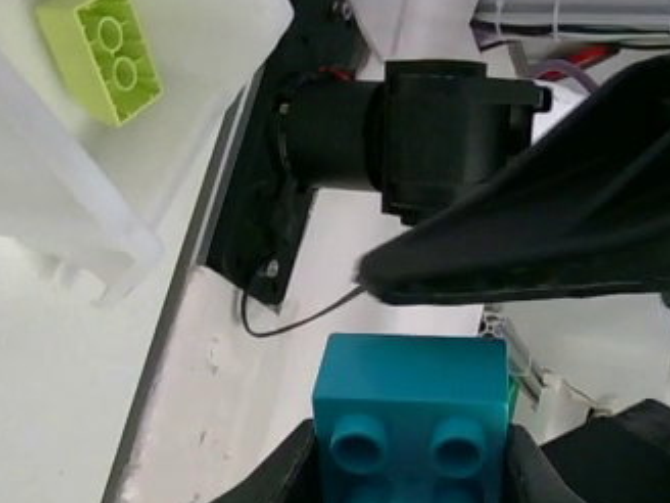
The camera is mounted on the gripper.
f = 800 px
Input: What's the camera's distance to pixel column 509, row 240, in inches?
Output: around 4.8in
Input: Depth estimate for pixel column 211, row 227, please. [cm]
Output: around 43.4cm
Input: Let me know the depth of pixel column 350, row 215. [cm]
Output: around 59.1cm
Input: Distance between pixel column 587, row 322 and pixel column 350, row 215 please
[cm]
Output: around 167.8cm
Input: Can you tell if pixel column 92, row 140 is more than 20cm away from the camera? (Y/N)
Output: Y
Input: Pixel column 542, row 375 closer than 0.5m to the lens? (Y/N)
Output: N
